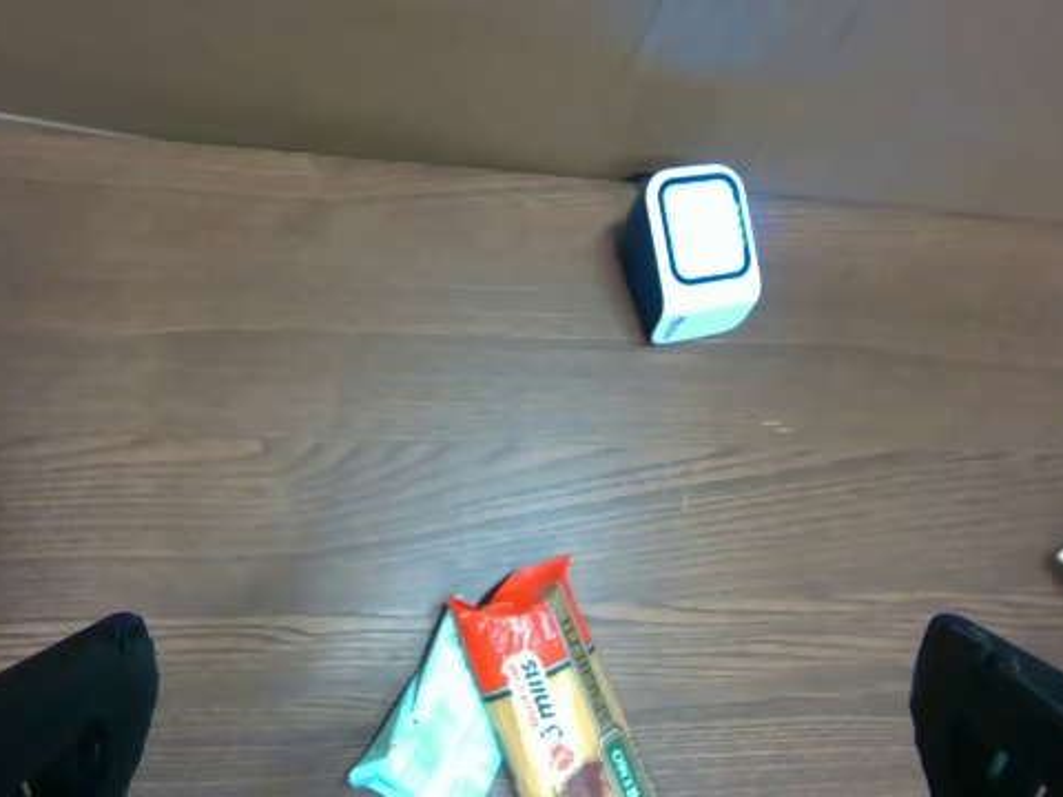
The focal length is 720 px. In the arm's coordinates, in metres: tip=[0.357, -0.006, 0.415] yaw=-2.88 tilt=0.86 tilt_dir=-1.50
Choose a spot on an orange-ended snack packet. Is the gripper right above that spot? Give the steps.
Orange-ended snack packet: pixel (543, 682)
Where the gripper would land: (381, 678)
Offset right in the picture ≈ 0.104 m
Offset up in the picture ≈ -0.002 m
Picture right, in the arm's axes = (cos(yaw), sin(yaw)) = (cos(-2.88), sin(-2.88)) = (-0.966, -0.259)
Picture up, in the arm's axes = (-sin(yaw), cos(yaw)) = (0.259, -0.966)
Move = offset right × picture right + offset up × picture up = 0.104 × (-0.966, -0.259) + (-0.002) × (0.259, -0.966) = (-0.101, -0.025) m
Target = tip + move = (0.357, -0.006) + (-0.101, -0.025) = (0.256, -0.031) m
Distance to move = √((-0.101)² + (-0.025)²) = 0.104 m
Lined up (within 0.02 m)? 0.104 ≥ 0.02, so no
